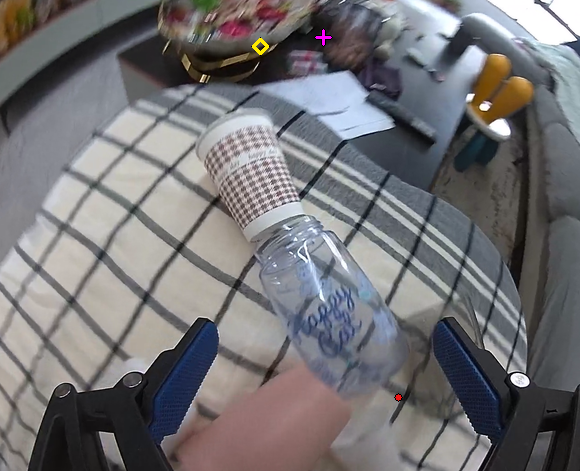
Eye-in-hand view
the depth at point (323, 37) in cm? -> 51.4 cm.
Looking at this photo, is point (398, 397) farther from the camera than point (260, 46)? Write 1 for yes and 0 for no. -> 0
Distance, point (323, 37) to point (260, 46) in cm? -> 22.1 cm.
